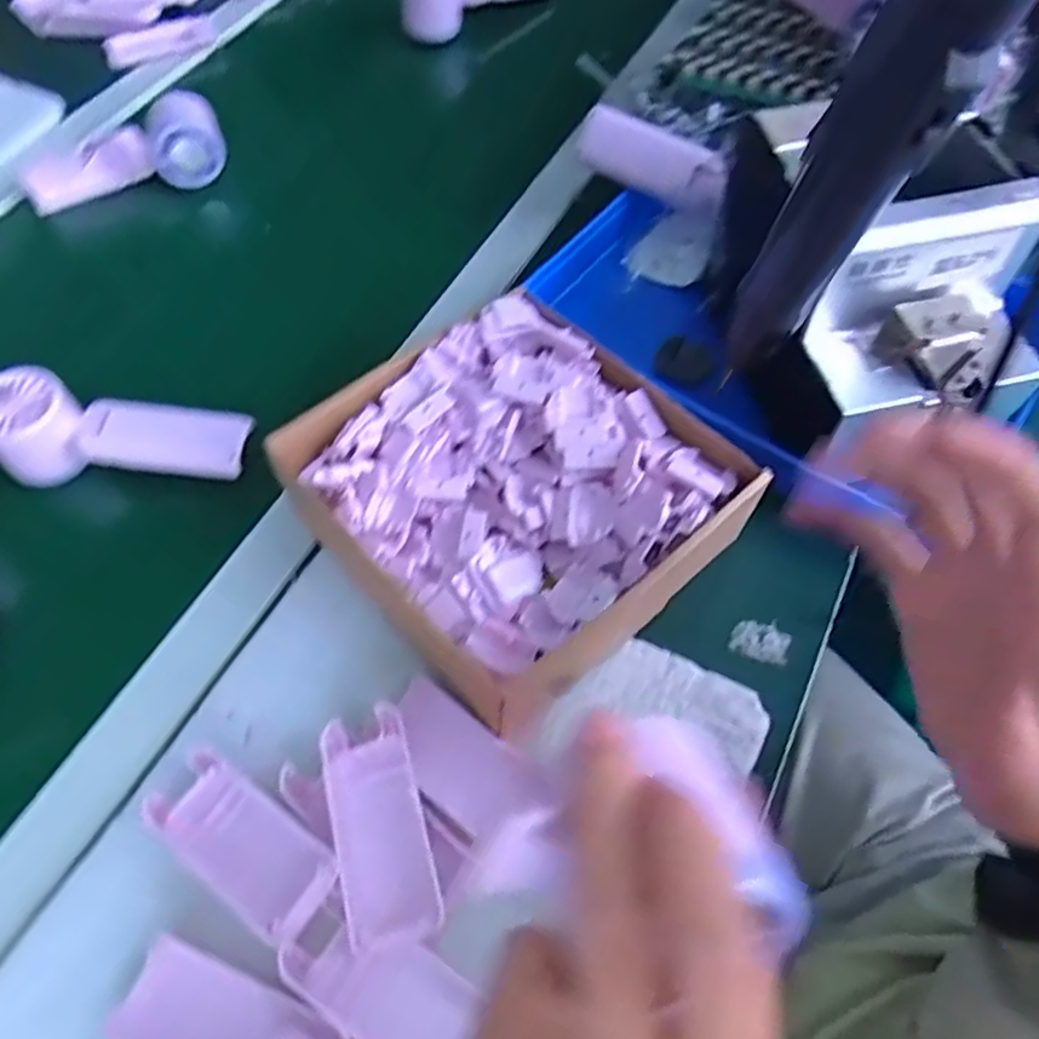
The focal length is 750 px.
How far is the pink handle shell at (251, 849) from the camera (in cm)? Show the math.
Edge pixels: (152, 796), (298, 936)
Physical span ≈ 9.6 cm
Apparent span = sqrt((298 - 152)^2 + (936 - 796)^2) = 202 px
Distance = focal length * physical span / apparent span = 750 * 9.6 / 202 = 35.6 cm
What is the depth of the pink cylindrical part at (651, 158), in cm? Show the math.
Edge pixels: (581, 131), (724, 192)
Physical span ≈ 11.4 cm
Apparent span = sqrt((724 - 581)^2 + (192 - 131)^2) = 155 px
Distance = focal length * physical span / apparent span = 750 * 11.4 / 155 = 55.2 cm
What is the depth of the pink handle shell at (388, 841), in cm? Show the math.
Edge pixels: (378, 704), (423, 938)
Physical span ≈ 11.3 cm
Apparent span = sqrt((423 - 378)^2 + (938 - 704)^2) = 238 px
Distance = focal length * physical span / apparent span = 750 * 11.3 / 238 = 35.6 cm
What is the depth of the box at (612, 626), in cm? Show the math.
Edge pixels: (385, 361), (629, 640)
Physical span ≈ 21.4 cm
Apparent span = sqrt((629 - 385)^2 + (640 - 361)^2) = 371 px
Distance = focal length * physical span / apparent span = 750 * 21.4 / 371 = 43.3 cm
